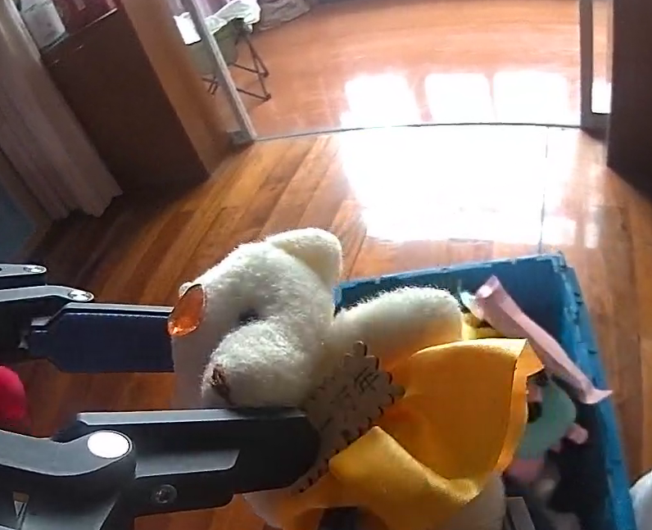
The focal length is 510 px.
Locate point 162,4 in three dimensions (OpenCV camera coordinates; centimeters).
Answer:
(-64.9, -100.4, 166.8)

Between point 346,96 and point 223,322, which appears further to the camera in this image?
point 346,96

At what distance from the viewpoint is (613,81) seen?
1.159 m

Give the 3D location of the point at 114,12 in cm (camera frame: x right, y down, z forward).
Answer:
(-78.4, -93.1, 154.1)

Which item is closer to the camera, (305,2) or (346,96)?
(346,96)

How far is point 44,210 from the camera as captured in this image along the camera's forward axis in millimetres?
2256

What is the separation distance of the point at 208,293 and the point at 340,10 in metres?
3.649

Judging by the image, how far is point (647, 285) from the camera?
1015 mm

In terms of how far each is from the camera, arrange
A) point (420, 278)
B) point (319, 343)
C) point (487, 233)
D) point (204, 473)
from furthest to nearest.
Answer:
1. point (487, 233)
2. point (420, 278)
3. point (319, 343)
4. point (204, 473)

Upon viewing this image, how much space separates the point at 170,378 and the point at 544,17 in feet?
8.249

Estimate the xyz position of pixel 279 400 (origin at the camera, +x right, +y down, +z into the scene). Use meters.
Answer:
(-0.010, 0.028, 0.104)

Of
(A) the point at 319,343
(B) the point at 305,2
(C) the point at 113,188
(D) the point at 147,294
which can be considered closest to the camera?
(A) the point at 319,343

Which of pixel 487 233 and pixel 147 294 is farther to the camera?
pixel 147 294

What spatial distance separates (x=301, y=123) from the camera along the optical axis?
6.773 ft

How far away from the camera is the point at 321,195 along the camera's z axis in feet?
5.360

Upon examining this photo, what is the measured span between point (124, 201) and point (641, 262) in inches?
79.45

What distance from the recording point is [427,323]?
0.108 m

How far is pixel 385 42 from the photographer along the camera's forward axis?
2.523m

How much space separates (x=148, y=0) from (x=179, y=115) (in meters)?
0.482

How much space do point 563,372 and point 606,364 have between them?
1.489 feet

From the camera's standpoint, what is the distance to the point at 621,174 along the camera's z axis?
4.282 ft

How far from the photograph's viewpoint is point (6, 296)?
0.116m
